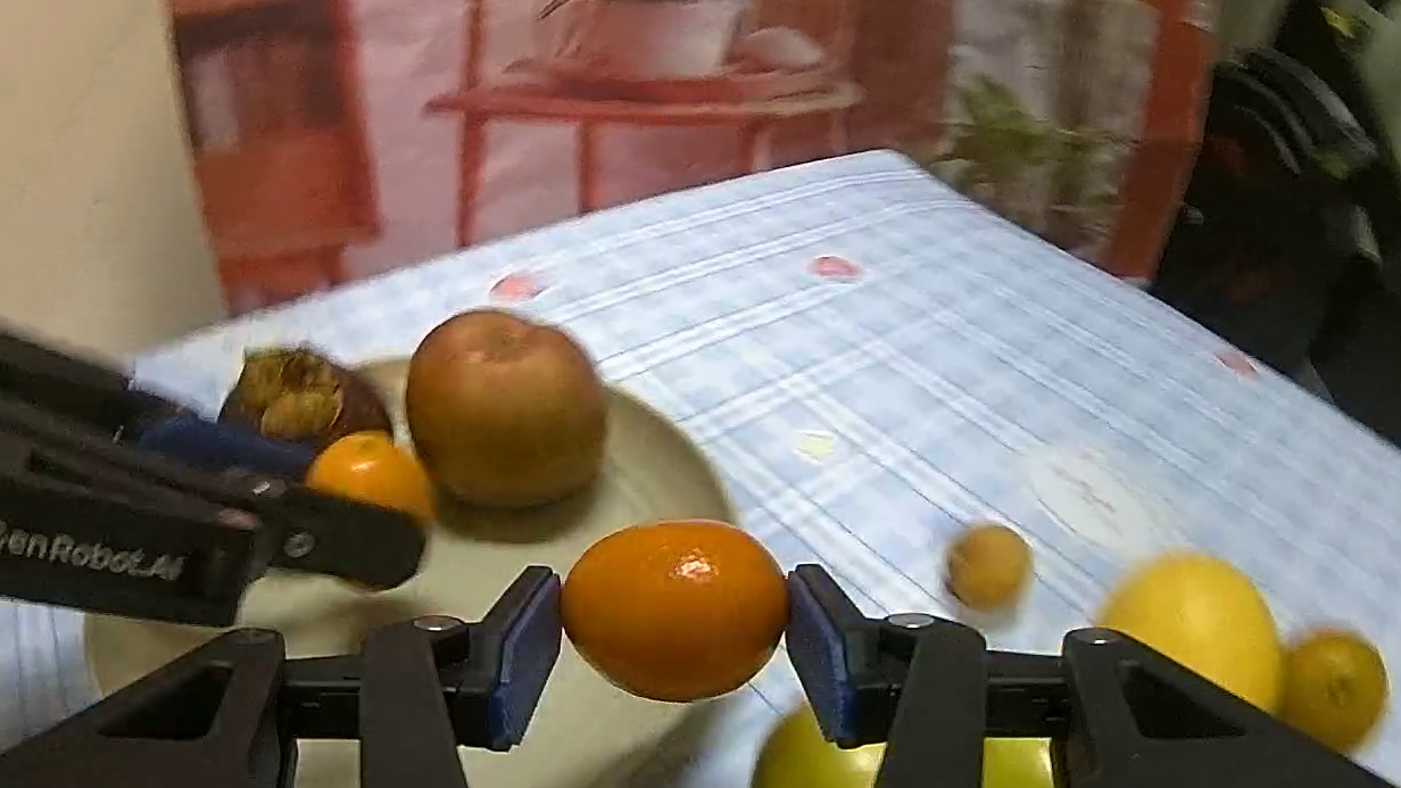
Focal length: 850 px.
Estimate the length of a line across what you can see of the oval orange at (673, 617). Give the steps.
Actual size ~ 3.0 cm
Opposite edges: (673, 521), (673, 703)
Apparent size = 703 - 521 = 182 px
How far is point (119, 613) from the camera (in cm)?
9.7
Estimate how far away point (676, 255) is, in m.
0.434
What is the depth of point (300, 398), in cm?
22.8
